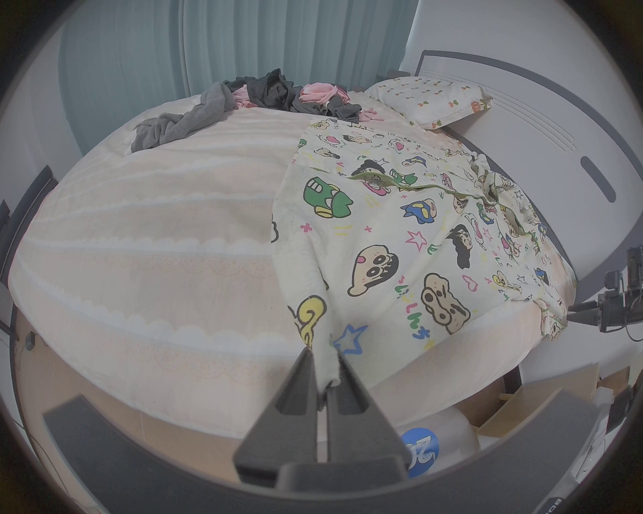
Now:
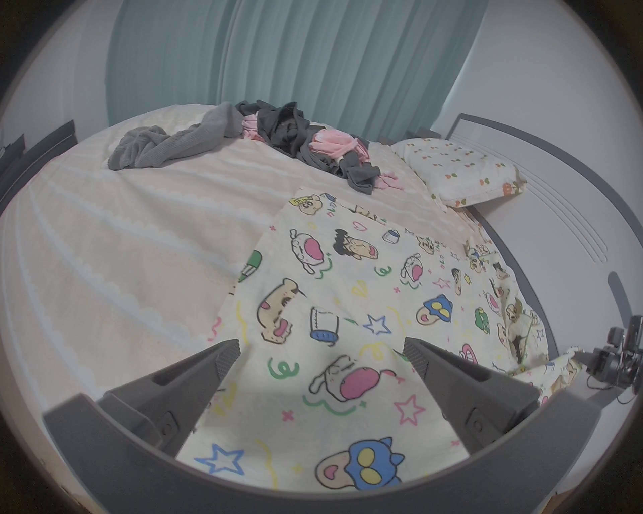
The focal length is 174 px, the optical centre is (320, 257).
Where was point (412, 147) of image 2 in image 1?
[384, 88]
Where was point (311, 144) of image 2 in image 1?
[301, 97]
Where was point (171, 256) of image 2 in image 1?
[238, 166]
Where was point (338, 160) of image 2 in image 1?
[325, 104]
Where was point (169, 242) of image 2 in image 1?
[232, 162]
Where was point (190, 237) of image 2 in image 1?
[246, 157]
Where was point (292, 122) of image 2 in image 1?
[279, 85]
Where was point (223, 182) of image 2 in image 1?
[247, 132]
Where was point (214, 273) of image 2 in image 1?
[275, 166]
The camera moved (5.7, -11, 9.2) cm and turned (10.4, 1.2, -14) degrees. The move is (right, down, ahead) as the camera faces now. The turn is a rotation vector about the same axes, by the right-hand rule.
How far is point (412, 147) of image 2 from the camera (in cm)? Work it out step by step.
Match in image 1: (384, 88)
Lens distortion: too large to triangulate
Depth ≈ 74.4 cm
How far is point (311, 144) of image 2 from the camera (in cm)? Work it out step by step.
Match in image 1: (301, 97)
Lens distortion: too large to triangulate
Depth ≈ 34.8 cm
